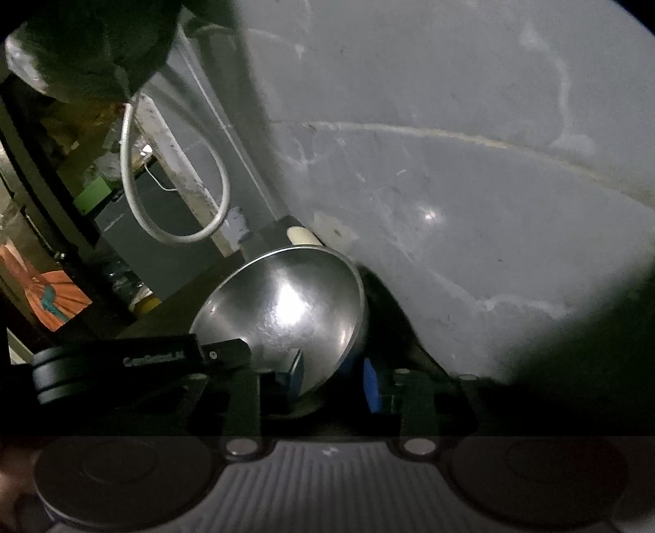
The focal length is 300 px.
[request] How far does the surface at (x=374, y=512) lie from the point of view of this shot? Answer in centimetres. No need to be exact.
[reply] Roughly 4 centimetres from the viewpoint.
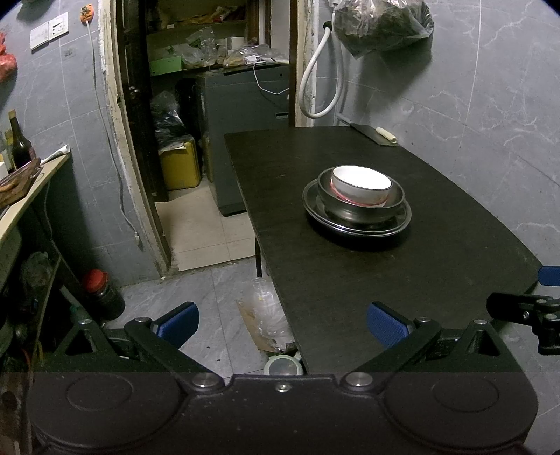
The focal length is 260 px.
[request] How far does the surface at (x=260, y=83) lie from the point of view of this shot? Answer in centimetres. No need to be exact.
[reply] Roughly 115 centimetres from the viewpoint.
